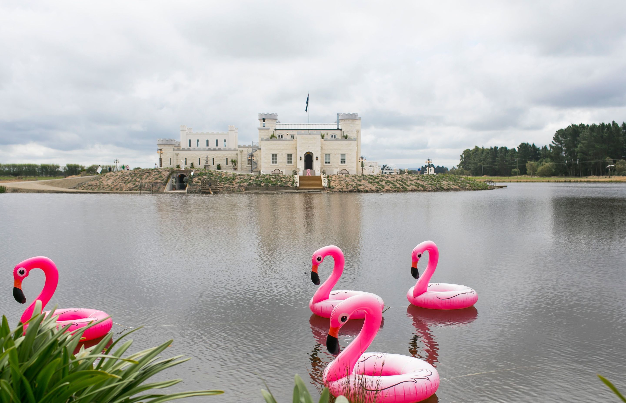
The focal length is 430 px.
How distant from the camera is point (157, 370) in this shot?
11.7ft

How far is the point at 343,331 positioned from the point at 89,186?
59439mm

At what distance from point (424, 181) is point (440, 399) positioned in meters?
54.9

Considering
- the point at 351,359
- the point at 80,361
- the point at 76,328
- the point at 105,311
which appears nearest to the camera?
the point at 80,361

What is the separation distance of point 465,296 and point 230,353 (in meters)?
4.76

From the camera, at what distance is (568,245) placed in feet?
51.0

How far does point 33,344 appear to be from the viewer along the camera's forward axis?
3.60 m

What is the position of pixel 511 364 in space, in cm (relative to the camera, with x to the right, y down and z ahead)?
(294, 241, 639)

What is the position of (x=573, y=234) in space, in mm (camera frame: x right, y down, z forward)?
(10985, 1379, 18219)

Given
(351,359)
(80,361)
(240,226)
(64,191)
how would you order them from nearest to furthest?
(80,361) < (351,359) < (240,226) < (64,191)

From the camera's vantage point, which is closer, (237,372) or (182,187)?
(237,372)

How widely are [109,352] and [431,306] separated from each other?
6.27 m

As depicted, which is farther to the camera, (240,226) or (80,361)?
(240,226)

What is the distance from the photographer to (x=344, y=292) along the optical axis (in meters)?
8.48

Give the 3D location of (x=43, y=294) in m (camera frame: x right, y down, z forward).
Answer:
(-4.50, 1.55, 7.21)

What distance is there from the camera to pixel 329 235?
17453 mm

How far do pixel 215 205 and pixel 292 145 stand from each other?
96.9 feet

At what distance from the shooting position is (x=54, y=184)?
6250 centimetres

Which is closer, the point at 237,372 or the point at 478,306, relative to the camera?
the point at 237,372

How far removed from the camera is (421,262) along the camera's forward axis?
43.0 feet

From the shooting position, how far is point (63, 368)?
11.2ft

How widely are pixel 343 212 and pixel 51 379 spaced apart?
23.6m

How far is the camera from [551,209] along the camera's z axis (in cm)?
2912
